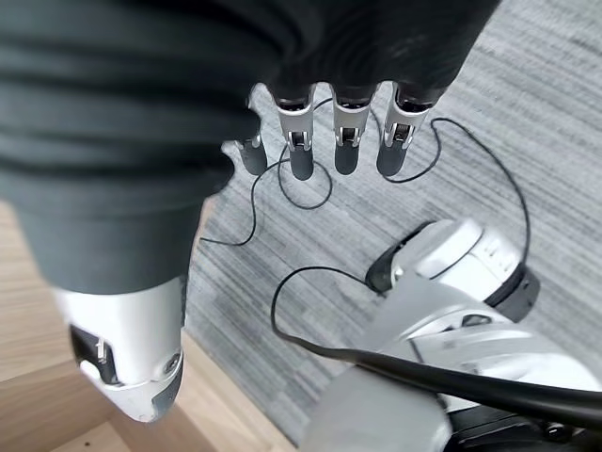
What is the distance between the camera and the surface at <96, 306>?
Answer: 0.059m
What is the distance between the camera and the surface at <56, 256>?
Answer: 0.051m
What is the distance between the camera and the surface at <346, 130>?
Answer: 0.145m
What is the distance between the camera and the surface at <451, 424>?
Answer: 0.134m
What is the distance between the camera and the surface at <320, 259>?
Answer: 0.665m
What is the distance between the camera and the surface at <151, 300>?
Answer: 0.063m
